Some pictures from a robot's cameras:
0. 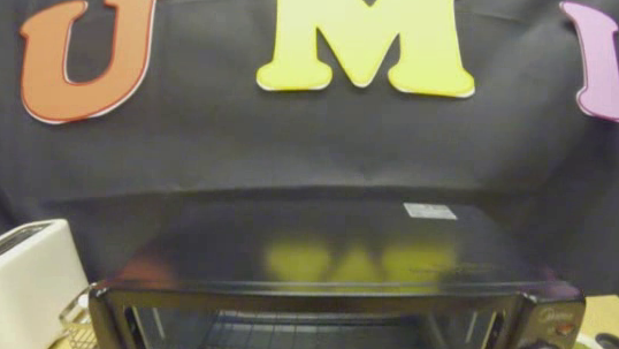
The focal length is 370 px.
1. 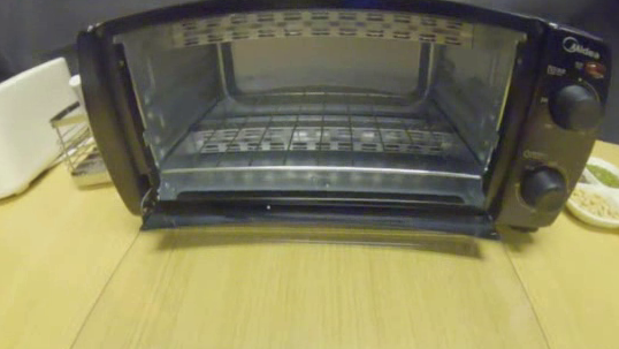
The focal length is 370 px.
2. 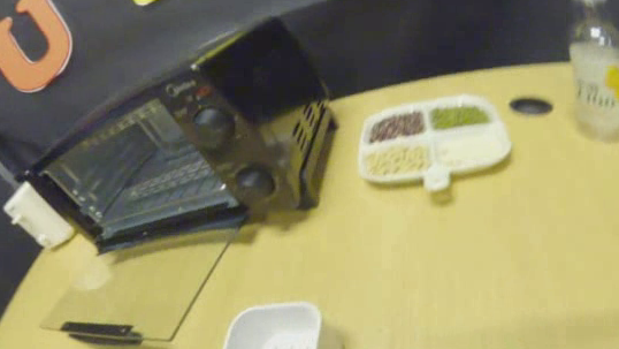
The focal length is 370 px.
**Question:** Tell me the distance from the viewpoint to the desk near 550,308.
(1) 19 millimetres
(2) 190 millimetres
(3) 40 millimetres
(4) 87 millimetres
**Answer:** 2

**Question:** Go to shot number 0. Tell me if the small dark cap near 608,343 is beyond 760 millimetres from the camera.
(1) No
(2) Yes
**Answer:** 1

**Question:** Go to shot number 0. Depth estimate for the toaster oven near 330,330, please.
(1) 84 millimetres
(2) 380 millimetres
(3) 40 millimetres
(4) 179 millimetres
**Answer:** 2

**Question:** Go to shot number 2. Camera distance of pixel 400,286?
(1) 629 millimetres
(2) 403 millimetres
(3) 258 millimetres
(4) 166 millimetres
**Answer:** 3

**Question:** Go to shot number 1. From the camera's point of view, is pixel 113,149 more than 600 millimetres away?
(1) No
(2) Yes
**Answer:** 1

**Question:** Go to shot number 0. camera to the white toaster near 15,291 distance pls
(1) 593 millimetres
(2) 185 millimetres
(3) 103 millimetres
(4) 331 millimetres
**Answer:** 4

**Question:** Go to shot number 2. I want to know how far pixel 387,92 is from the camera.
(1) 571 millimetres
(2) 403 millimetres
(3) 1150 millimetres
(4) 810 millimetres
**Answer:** 1

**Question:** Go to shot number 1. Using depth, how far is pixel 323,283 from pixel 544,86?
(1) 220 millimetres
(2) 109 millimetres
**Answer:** 1

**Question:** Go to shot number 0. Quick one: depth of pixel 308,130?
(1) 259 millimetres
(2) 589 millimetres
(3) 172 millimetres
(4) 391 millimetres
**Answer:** 2

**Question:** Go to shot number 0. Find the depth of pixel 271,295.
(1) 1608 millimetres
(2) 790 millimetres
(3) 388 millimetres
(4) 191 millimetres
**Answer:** 4

